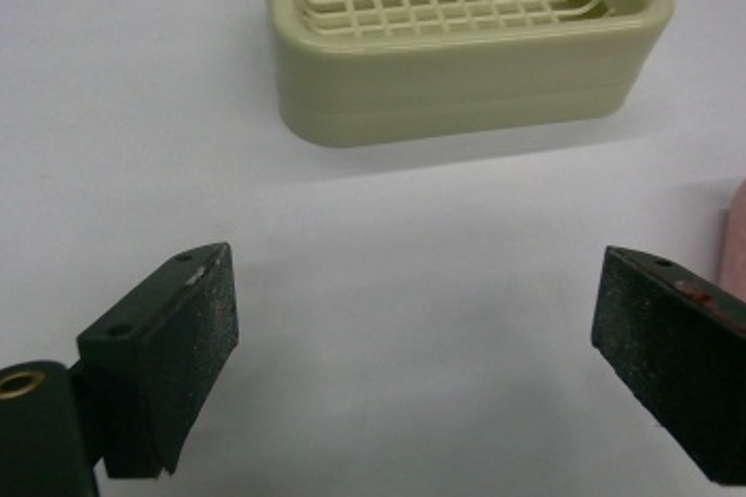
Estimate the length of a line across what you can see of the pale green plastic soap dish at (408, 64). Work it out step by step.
Real size ≈ 11.0 cm
Edge pixels: (277, 67), (641, 67)
Size in pixels = 641 - 277 = 364 px
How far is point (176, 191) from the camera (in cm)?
13.3
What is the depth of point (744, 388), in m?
0.062
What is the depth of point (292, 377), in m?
0.108
